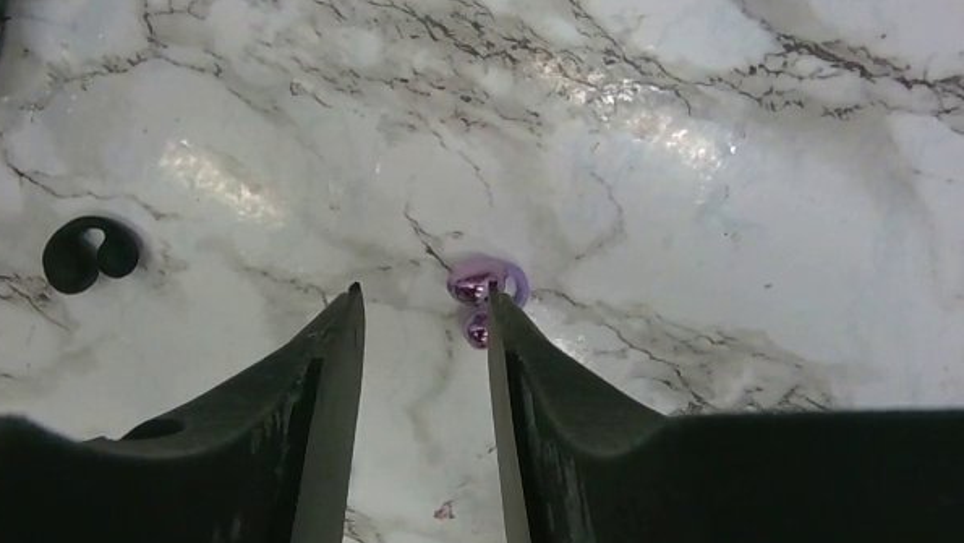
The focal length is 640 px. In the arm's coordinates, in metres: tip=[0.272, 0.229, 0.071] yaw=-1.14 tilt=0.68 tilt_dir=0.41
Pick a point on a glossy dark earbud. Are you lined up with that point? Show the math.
Glossy dark earbud: pixel (73, 261)
Spot straight below the gripper: (427, 250)
Error right in the picture ≈ -0.109 m
Error up in the picture ≈ 0.000 m
Picture right, in the arm's axes = (cos(yaw), sin(yaw)) = (cos(-1.14), sin(-1.14)) = (0.418, -0.909)
Picture up, in the arm's axes = (-sin(yaw), cos(yaw)) = (0.909, 0.418)
Move = error right · picture right + error up · picture up = -0.109 · (0.418, -0.909) + 0.000 · (0.909, 0.418) = (-0.046, 0.099) m
New position = tip + move = (0.272, 0.229) + (-0.046, 0.099) = (0.226, 0.328) m
Length of the move = √((-0.046)² + 0.099²) = 0.109 m
Lined up (within 0.02 m)? 0.109 ≥ 0.02, so no
